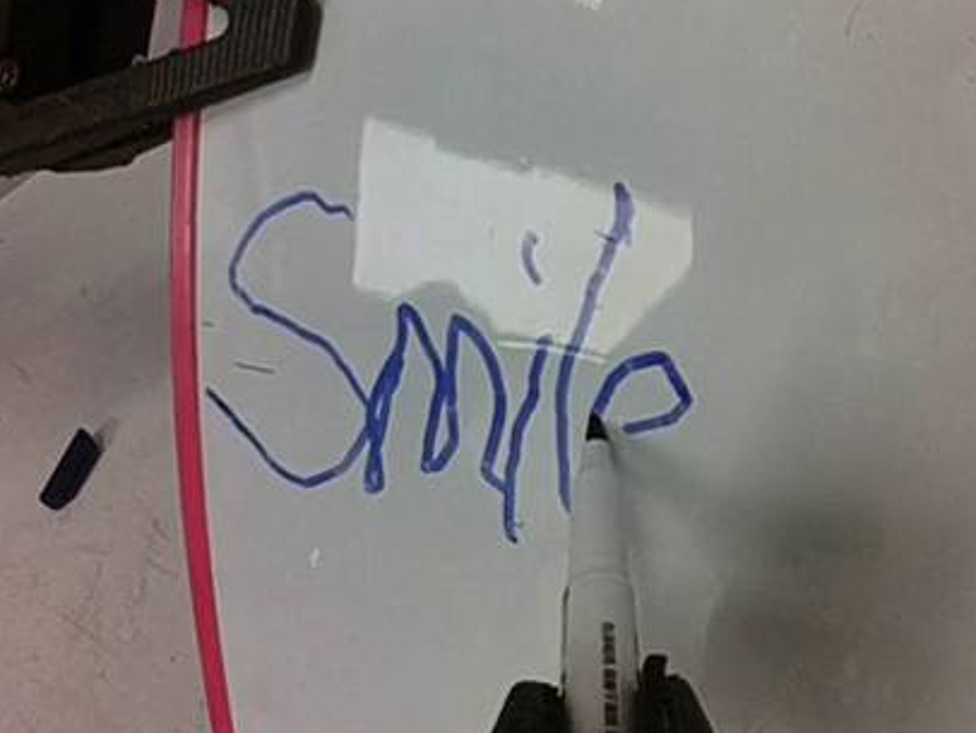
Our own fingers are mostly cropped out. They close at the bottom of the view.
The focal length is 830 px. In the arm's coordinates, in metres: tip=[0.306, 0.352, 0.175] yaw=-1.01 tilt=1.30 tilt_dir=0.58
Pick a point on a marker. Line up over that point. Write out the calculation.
Marker: pixel (597, 563)
Where the gripper would land: (613, 715)
Offset right in the image ≈ -0.001 m
Offset up in the image ≈ 0.022 m
Image right, in the arm's axes = (cos(yaw), sin(yaw)) = (cos(-1.01), sin(-1.01)) = (0.532, -0.847)
Image up, in the arm's axes = (-sin(yaw), cos(yaw)) = (0.847, 0.532)
Move = offset right × image right + offset up × image up = -0.001 × (0.532, -0.847) + 0.022 × (0.847, 0.532) = (0.018, 0.013) m
New position = tip + move = (0.306, 0.352) + (0.018, 0.013) = (0.324, 0.365) m
Distance to move = √(0.018² + 0.013²) = 0.022 m
Lined up before the move (within 0.02 m)? 0.022 ≥ 0.02, so no
